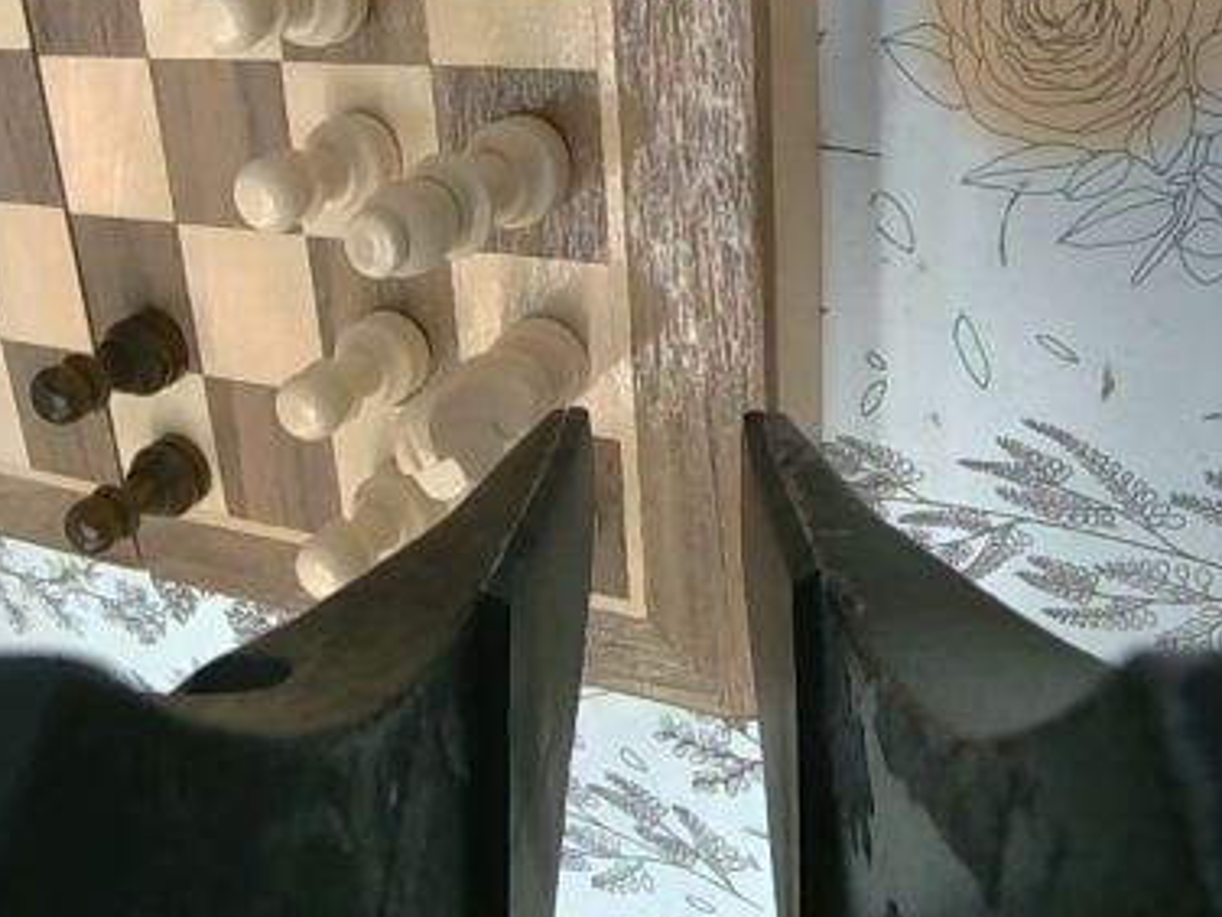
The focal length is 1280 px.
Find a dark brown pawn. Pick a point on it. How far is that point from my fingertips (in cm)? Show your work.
Where the fingertips would meet: pixel (657, 446), depth ~ 14.9 cm
Dark brown pawn: pixel (144, 356), depth ~ 24.1 cm
Forward = object depth - fingertip depth = 24.1 - 14.9 = 9.2 cm
Right of the fingertips ~ -9.9 cm
Down from the fingertips ~ -0.5 cm
Distance = sqrt(forward**2 + right**2 + down**2) = sqrt(9.2**2 + (-9.9)**2 + (-0.5)**2) = 13.5 cm
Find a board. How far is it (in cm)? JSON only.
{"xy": [21, 186], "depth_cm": 25.1}
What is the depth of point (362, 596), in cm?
9.1
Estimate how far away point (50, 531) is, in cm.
28.4
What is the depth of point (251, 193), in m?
0.191
